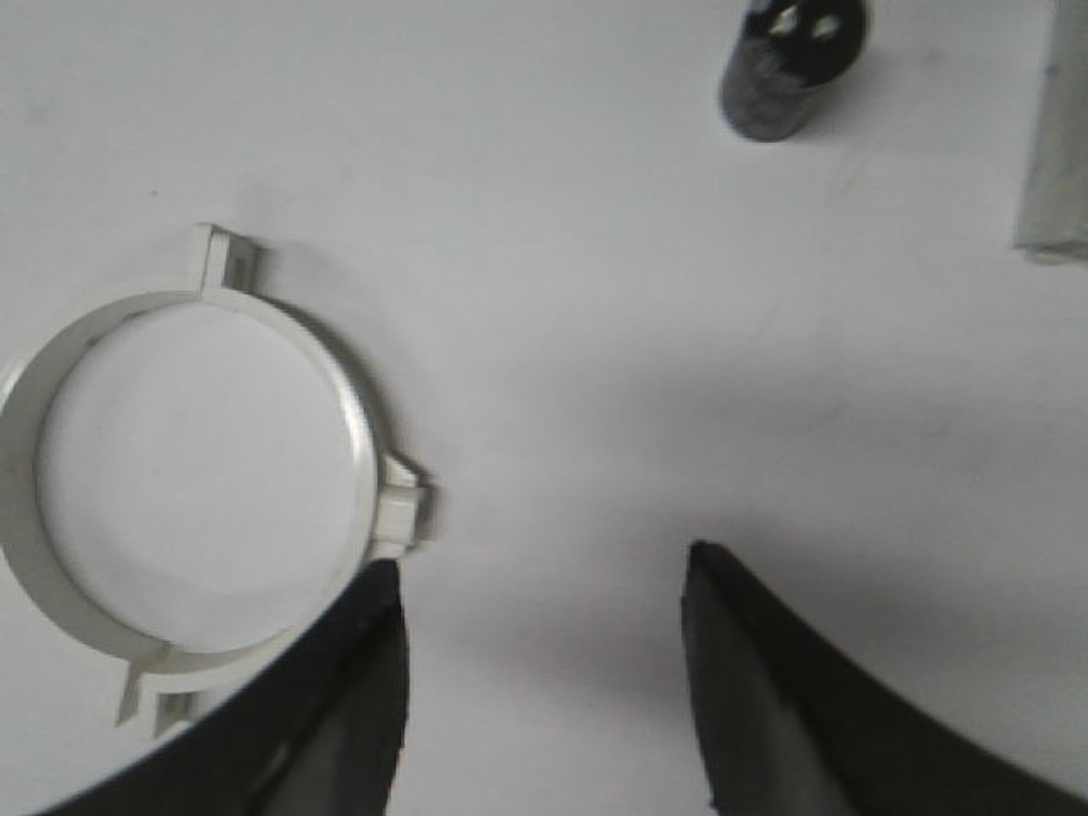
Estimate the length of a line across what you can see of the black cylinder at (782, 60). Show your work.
Physical span ≈ 2.6 cm
Opposite edges: (737, 44), (834, 79)
Span in the image = √((834 - 737)² + (79 - 44)²) = 103 px
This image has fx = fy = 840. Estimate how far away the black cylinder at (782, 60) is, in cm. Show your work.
Depth = focal length · physical span / span in the image = 840 · 2.6 / 103 = 21.2 cm
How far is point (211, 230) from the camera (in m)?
0.256
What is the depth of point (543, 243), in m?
0.262
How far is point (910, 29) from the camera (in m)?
0.253
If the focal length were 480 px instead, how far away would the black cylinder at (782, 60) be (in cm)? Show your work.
Depth = focal length · physical span / span in the image = 480 · 2.6 / 103 = 12.1 cm
